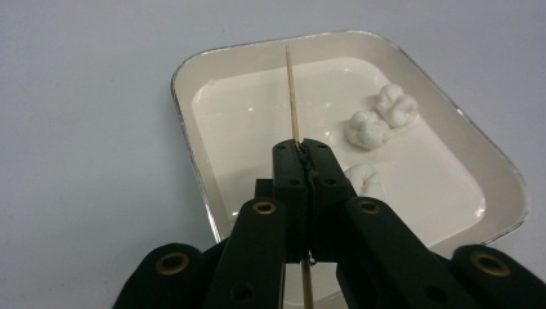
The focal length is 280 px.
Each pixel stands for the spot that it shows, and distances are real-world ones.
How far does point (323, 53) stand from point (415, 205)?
0.117 metres

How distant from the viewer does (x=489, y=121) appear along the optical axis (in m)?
0.187

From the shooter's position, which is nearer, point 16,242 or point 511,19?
point 16,242

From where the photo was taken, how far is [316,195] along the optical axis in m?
0.079

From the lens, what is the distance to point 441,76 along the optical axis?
0.683 feet

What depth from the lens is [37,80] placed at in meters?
0.165

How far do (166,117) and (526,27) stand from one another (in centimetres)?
33.4

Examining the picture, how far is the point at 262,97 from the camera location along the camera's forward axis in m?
0.173

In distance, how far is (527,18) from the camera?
10.80 inches

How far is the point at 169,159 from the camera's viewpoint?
5.68 inches

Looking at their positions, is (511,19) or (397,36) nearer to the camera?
(397,36)

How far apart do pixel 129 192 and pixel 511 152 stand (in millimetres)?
222

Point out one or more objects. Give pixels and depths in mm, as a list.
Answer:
- thin wooden stick (292, 97): 164 mm
- white tray (195, 160): 124 mm

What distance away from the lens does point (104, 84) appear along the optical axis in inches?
6.64

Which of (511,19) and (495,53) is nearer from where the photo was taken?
(495,53)

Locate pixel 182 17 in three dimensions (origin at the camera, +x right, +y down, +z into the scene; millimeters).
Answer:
(-70, -107, 216)

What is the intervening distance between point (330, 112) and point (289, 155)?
8.4 cm

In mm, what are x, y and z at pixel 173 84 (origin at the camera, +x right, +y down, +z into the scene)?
(-53, -37, 147)
